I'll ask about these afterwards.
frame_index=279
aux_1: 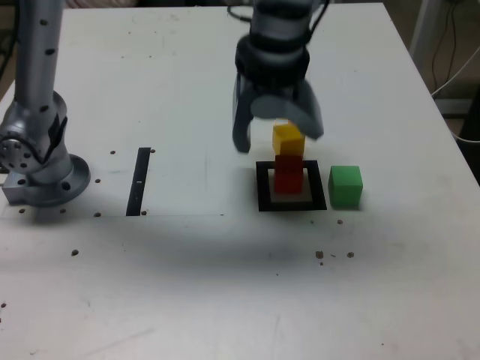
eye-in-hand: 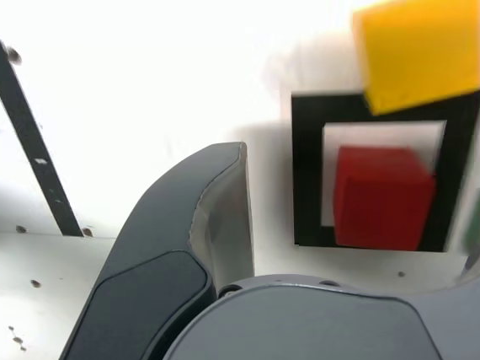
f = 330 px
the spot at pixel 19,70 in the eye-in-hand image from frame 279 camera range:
20 cm
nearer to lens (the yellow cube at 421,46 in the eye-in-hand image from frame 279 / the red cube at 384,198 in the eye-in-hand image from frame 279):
the yellow cube
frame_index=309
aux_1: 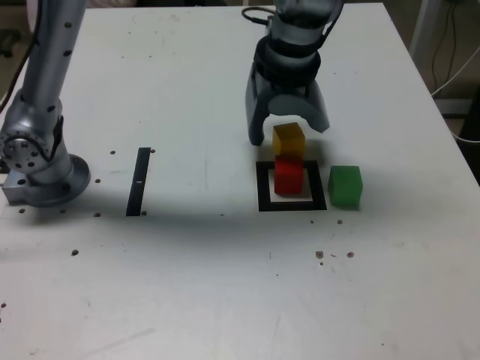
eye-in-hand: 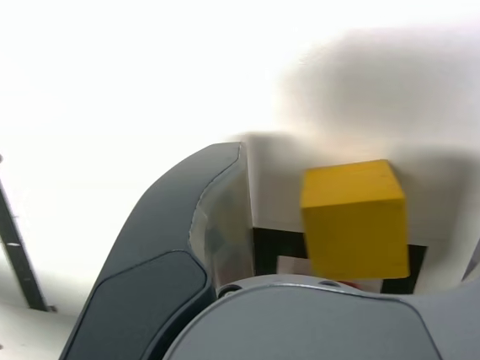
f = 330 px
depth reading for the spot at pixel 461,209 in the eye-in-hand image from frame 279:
19 cm
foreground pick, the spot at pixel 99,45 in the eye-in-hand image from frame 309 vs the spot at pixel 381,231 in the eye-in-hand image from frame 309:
the spot at pixel 381,231 in the eye-in-hand image from frame 309
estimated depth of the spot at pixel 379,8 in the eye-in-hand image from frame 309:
13 cm
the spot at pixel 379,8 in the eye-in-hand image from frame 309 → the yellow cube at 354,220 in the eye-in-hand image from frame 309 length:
9 cm
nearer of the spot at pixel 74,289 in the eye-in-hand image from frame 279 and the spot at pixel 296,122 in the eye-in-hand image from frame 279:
the spot at pixel 296,122 in the eye-in-hand image from frame 279
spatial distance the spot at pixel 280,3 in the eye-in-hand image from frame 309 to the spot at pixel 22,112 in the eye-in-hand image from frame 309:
16 cm
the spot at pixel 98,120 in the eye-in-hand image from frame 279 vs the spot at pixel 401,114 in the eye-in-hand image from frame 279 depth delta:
4 cm
